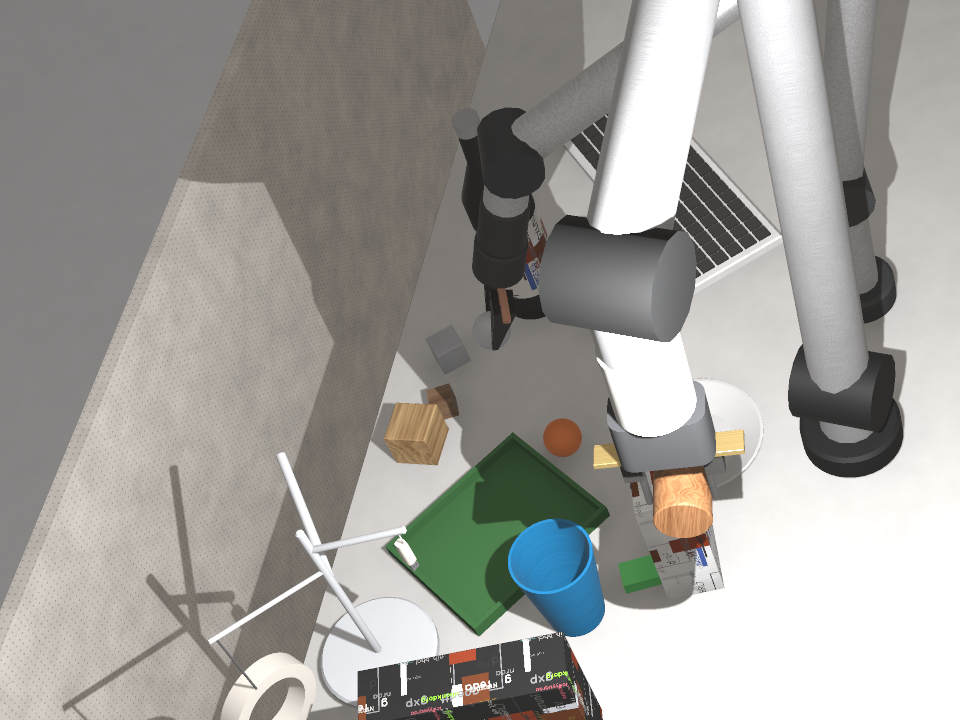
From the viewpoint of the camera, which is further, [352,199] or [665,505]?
[352,199]

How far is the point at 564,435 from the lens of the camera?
1.945 m

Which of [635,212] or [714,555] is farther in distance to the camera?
[714,555]

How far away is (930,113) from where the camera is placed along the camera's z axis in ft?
6.992

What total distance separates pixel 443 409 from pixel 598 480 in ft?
0.691

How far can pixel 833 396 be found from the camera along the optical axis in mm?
1778

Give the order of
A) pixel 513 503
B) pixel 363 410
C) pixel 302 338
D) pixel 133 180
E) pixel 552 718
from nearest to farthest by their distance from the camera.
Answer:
pixel 552 718 < pixel 513 503 < pixel 302 338 < pixel 363 410 < pixel 133 180

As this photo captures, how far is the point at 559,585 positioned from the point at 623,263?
70.4 cm

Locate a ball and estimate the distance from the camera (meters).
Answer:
(562, 437), 1.944 meters

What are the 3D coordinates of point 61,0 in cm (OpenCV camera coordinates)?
(-94.8, -81.5, 404.5)

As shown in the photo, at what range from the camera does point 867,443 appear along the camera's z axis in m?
1.833

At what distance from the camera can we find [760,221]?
2.085m

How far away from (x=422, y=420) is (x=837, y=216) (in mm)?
584

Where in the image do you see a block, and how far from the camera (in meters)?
(416, 433), 1.990 meters

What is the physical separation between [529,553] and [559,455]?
0.582 feet

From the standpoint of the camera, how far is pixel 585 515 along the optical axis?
191.7cm

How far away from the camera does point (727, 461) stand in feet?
6.252

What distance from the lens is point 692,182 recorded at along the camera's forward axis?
7.064 ft

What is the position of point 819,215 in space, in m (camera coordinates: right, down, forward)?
(0.303, -0.129, 1.594)
